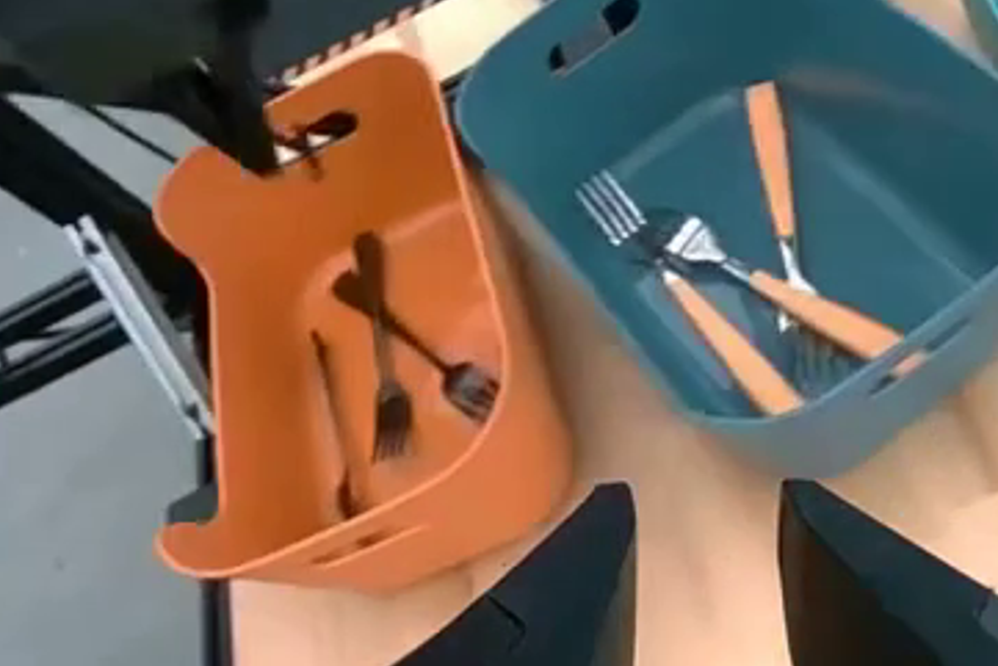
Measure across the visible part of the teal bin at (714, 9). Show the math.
Real span ≈ 21.9 cm
Edge pixels: (607, 311), (944, 41)
Span in pixels = √((944 - 607)² + (311 - 41)²) = 432 px
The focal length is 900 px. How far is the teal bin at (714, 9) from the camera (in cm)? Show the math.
Distance = focal length · real span / span in pixels = 900 · 21.9 / 432 = 45.6 cm
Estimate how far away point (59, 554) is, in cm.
168.9
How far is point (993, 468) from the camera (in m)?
0.41
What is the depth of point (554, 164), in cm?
51.8
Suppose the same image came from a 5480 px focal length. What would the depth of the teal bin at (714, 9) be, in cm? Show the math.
Distance = focal length · real span / span in pixels = 5480 · 21.9 / 432 = 277.8 cm
